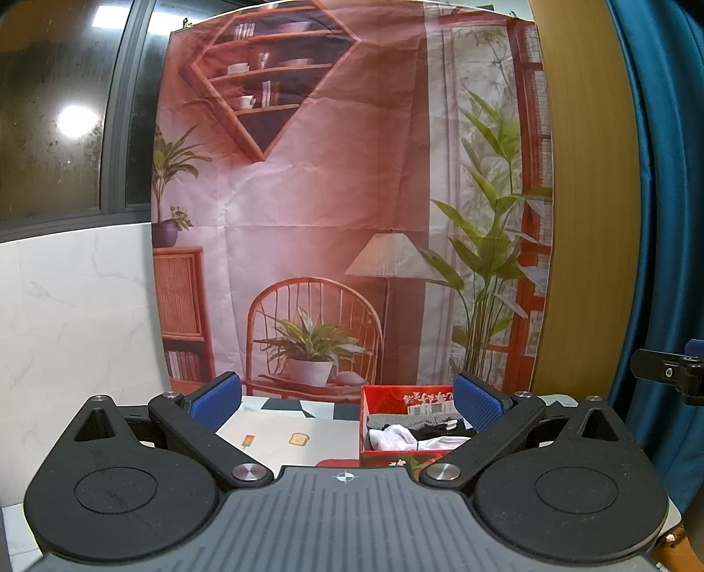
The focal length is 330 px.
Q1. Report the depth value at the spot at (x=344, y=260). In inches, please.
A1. 35.2 inches

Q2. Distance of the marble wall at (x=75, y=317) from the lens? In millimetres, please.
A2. 866 millimetres

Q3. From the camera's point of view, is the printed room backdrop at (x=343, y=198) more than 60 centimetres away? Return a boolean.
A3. true

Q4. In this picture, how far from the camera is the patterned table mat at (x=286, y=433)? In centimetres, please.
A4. 70.8 centimetres

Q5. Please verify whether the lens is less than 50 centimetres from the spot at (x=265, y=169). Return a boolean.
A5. false

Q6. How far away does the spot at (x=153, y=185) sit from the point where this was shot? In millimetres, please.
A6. 891 millimetres

